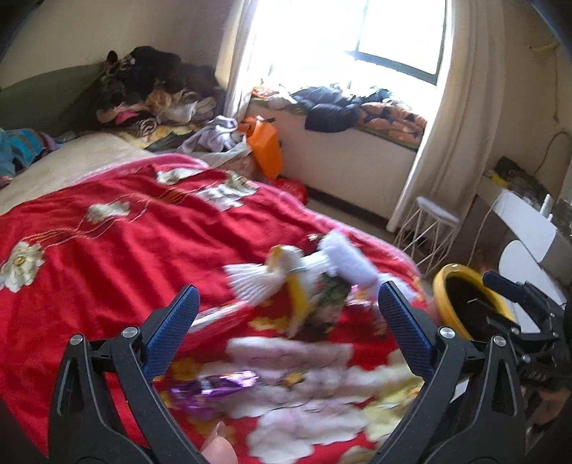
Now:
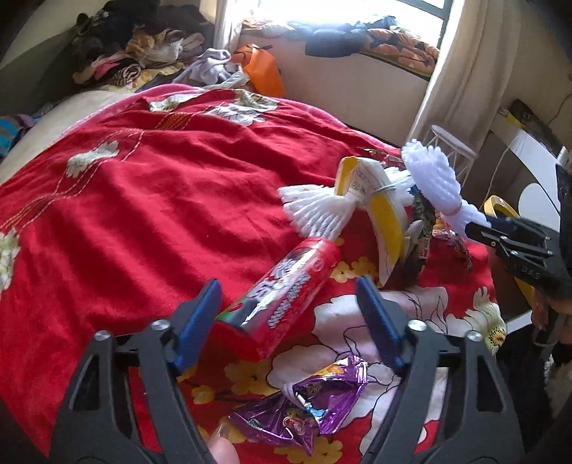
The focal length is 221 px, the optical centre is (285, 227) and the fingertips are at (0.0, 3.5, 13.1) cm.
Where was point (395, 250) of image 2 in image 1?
[299, 313]
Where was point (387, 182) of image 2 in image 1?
[299, 265]
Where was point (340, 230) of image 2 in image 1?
[268, 296]
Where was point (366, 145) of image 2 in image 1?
[315, 231]
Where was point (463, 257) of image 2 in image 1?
[375, 324]
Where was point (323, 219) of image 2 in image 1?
[253, 288]
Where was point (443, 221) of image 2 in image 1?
[365, 293]
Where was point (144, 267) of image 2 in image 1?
[138, 297]
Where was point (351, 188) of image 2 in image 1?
[277, 268]
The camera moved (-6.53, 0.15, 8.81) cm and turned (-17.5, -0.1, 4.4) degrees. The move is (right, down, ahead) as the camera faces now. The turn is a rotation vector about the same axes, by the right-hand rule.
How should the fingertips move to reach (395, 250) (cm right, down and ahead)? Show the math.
In image 1: (299, 313)
Lens distortion: too large to triangulate
Depth by eye: about 15.6 cm
Right of the camera: about 8.5 cm
Down from the camera: about 1.8 cm
From the fingertips = (right, down, depth) - fingertips = (8.5, 1.8, 15.6) - (0.0, 3.5, 13.1) = (8.5, -1.7, 2.5) cm
If I closed now, would that point be between the fingertips? no
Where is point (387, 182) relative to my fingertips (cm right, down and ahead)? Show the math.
In image 1: (299, 265)
Lens distortion: too large to triangulate
Depth by eye: about 16.4 cm
Right of the camera: about 8.3 cm
Down from the camera: about -3.6 cm
From the fingertips = (right, down, depth) - fingertips = (8.3, -3.6, 16.4) - (0.0, 3.5, 13.1) = (8.3, -7.1, 3.3) cm
If I closed now, would that point be between the fingertips? no
